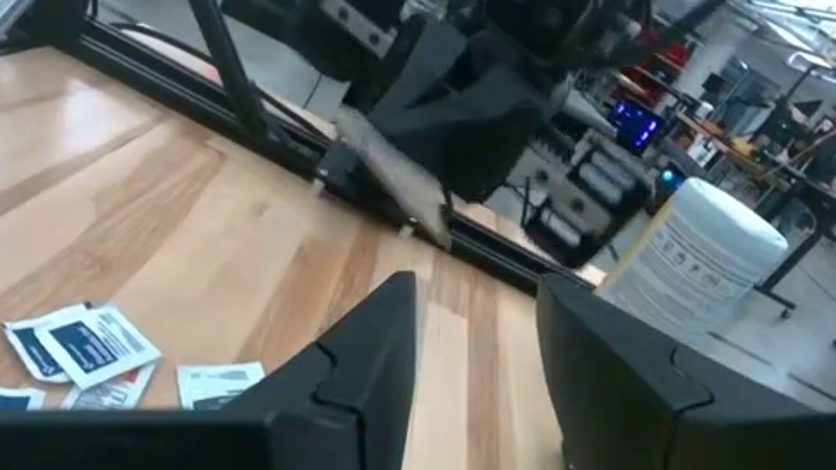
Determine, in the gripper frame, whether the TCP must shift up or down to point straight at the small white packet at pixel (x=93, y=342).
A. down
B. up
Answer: A
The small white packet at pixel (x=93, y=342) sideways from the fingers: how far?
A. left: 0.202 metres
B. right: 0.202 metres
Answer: A
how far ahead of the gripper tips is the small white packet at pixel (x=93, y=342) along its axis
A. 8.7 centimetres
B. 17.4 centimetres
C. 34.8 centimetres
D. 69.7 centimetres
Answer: B
